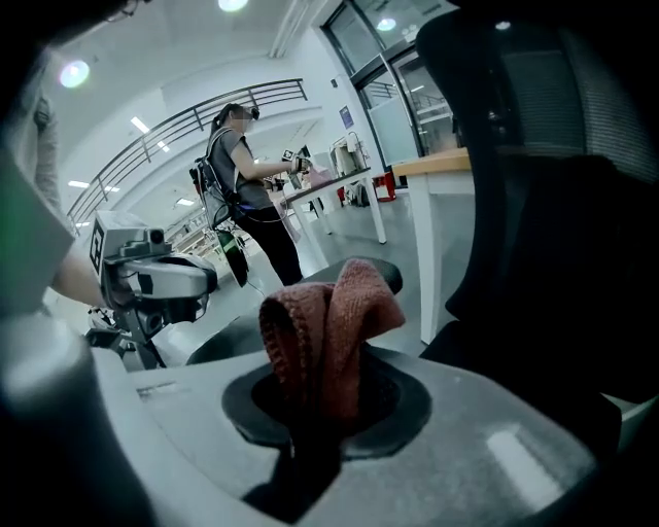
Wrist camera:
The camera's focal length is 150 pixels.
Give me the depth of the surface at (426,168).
about 24 cm
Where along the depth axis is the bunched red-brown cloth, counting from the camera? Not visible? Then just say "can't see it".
about 7 cm
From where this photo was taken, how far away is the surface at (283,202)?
about 107 cm
